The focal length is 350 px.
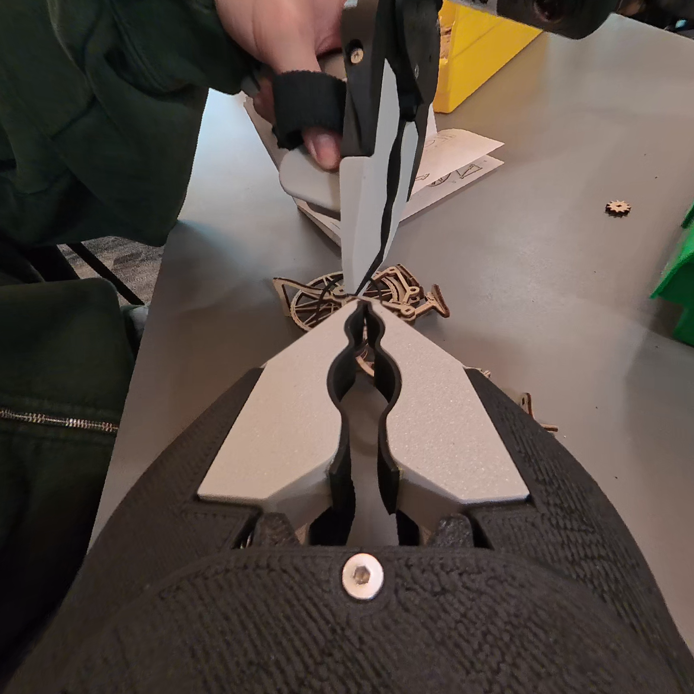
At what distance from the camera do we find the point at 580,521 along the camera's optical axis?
5.9cm

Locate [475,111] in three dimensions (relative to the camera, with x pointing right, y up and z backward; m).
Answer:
(0.136, 0.247, -0.349)

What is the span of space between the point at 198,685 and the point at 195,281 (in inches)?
10.75

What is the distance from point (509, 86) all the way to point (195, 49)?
0.346 metres

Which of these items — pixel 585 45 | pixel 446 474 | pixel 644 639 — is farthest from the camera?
pixel 585 45

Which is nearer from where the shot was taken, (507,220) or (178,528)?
(178,528)

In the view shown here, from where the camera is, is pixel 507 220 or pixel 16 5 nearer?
pixel 16 5

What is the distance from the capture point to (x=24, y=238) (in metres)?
0.291

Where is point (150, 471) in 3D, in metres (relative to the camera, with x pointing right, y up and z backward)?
(-0.039, -0.024, -0.073)

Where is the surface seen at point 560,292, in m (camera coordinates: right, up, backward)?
(0.130, 0.033, -0.203)

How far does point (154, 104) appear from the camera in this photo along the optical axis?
20.5 centimetres

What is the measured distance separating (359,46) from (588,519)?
0.568ft

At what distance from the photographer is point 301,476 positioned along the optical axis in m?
0.070

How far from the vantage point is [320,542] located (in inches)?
6.15

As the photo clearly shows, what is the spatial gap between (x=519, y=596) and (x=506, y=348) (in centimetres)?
16.0

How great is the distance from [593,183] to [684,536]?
9.39 inches

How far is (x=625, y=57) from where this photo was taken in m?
0.351

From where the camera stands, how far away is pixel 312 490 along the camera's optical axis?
70mm

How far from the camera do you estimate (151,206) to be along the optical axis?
0.271 m

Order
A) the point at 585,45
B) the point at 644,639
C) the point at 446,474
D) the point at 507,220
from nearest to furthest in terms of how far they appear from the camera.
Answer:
1. the point at 644,639
2. the point at 446,474
3. the point at 507,220
4. the point at 585,45

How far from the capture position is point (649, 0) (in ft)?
1.512

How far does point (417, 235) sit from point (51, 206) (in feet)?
0.884

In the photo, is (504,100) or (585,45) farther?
(585,45)
